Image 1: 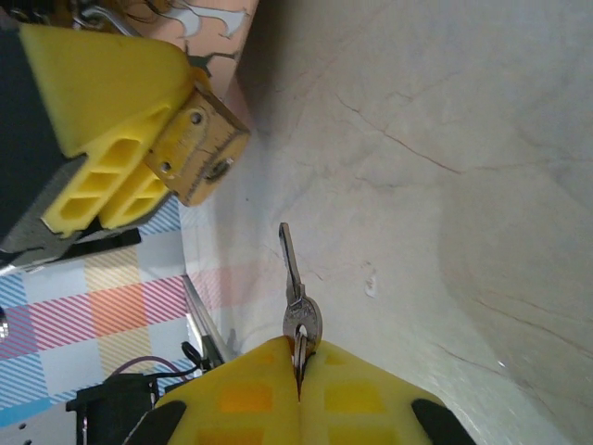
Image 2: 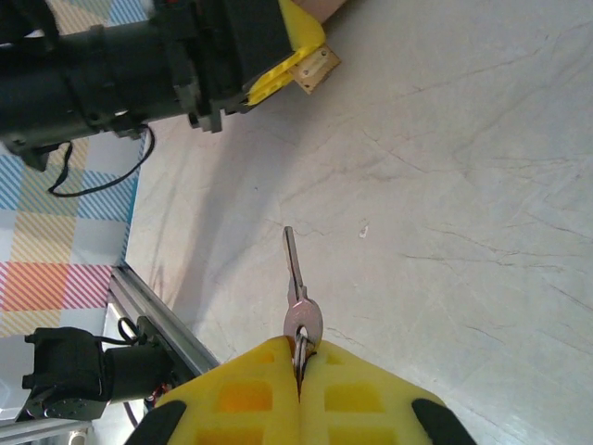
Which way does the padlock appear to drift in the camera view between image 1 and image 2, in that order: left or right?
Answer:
right
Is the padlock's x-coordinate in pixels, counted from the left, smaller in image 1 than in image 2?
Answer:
yes
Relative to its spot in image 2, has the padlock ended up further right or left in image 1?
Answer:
left
